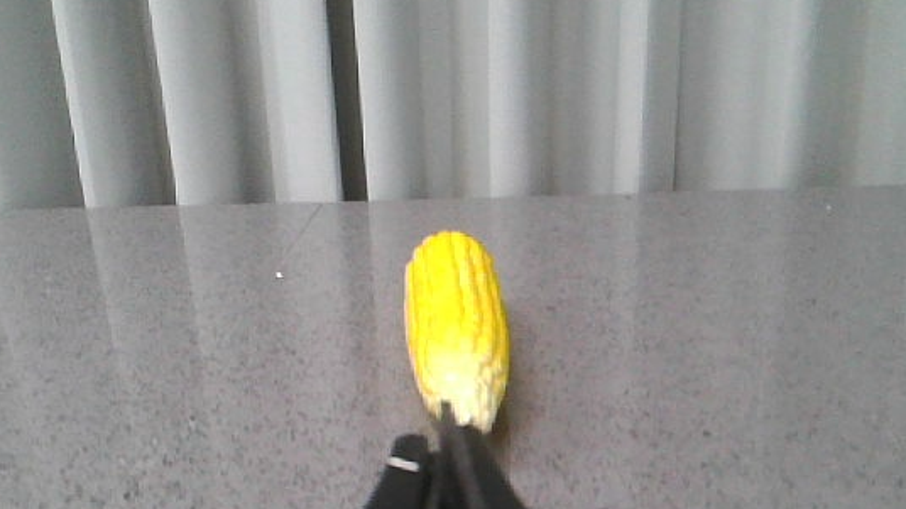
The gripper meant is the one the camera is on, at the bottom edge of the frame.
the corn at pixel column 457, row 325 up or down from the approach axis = down
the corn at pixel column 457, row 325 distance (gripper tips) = 245 mm
